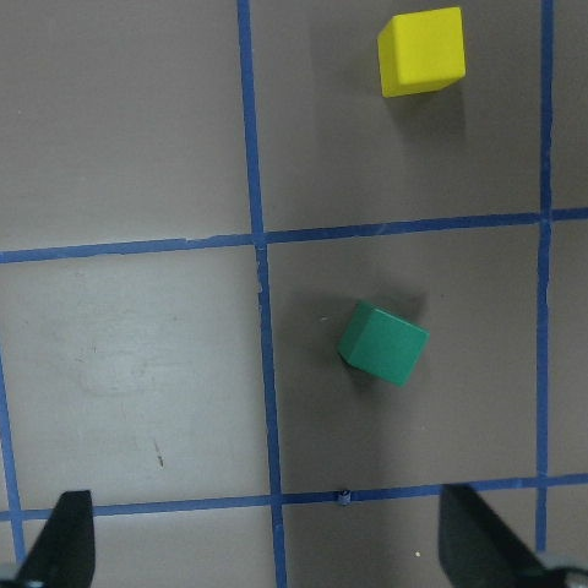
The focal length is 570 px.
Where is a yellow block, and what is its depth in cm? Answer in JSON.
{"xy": [419, 43], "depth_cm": 41.6}
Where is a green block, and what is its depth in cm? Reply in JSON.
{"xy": [381, 343], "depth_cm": 44.6}
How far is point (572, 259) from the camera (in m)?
0.486
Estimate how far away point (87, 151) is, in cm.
47.9
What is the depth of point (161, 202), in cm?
48.4
